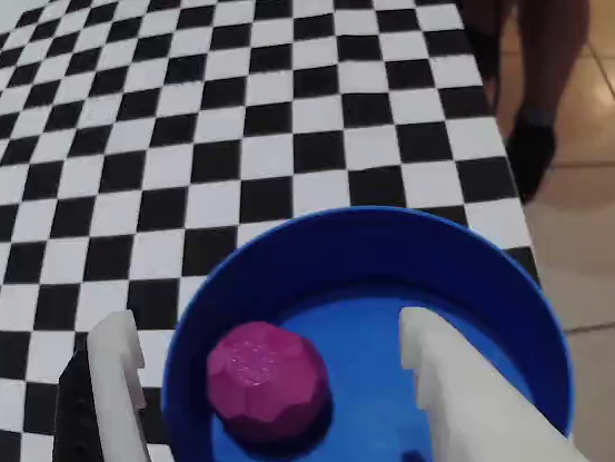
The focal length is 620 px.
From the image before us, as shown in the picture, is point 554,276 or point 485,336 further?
point 554,276

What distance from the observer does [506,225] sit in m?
0.20

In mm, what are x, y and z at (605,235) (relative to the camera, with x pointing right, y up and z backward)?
(515, -10, -954)

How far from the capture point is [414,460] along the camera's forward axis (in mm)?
164

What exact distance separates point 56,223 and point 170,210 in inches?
2.02

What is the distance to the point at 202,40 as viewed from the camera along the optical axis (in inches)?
11.04

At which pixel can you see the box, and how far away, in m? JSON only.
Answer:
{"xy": [316, 251], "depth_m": 0.178}

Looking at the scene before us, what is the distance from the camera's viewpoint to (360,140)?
0.23 meters

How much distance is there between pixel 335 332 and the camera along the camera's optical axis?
0.19 meters

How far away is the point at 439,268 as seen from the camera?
178 millimetres

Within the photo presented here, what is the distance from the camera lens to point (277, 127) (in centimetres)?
24.2

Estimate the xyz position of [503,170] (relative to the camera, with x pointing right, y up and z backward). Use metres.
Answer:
(0.073, 0.022, -0.219)

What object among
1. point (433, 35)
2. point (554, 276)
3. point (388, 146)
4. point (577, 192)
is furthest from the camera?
point (577, 192)

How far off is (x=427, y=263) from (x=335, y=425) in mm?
56

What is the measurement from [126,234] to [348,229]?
94 mm

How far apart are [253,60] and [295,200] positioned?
83 millimetres

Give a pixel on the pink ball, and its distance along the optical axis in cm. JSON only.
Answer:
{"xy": [268, 377], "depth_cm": 15.5}

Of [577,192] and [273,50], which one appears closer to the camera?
[273,50]

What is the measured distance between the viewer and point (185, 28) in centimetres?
28.7
